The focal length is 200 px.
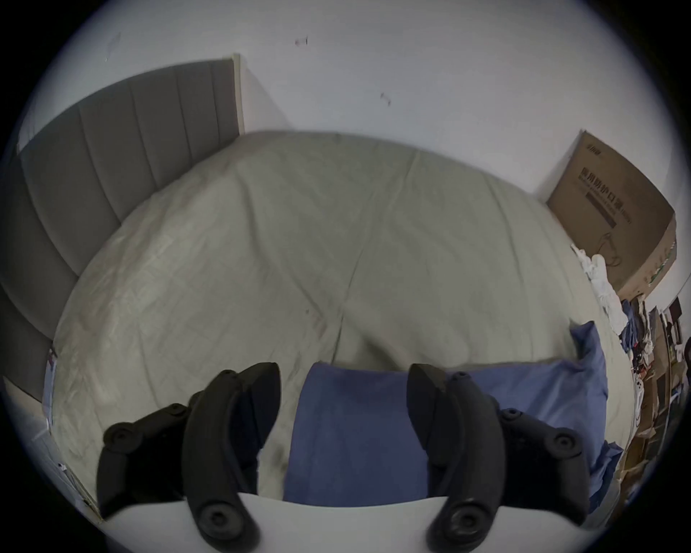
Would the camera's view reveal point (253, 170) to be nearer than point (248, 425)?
No

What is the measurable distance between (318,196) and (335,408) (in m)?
0.319

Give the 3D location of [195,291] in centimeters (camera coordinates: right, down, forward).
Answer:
(-18.0, 1.7, 20.3)

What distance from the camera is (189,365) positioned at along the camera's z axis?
0.153 metres

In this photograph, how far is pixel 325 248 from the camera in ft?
0.862

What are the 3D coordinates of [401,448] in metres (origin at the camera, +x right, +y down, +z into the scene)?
(0.048, 0.147, 0.131)

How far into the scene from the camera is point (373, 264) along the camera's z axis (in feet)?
0.833

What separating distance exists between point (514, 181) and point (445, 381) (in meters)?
1.055

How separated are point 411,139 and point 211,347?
34.53 inches

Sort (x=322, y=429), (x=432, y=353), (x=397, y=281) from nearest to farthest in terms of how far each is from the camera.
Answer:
1. (x=322, y=429)
2. (x=432, y=353)
3. (x=397, y=281)

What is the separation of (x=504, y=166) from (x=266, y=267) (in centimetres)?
99.9

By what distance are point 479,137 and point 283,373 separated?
96.4 centimetres

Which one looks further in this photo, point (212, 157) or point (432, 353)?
point (212, 157)

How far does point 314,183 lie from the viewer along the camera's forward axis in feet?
1.222

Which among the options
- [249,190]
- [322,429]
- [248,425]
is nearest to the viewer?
[248,425]

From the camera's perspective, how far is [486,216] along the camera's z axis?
0.386 m

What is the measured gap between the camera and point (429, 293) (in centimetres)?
23.5

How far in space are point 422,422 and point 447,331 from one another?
0.146m

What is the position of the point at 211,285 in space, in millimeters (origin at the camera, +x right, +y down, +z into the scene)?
(-160, 10, 211)

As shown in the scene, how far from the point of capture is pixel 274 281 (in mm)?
224

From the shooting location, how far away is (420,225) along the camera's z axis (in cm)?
32.0

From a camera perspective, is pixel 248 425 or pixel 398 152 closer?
pixel 248 425

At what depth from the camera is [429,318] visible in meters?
0.215
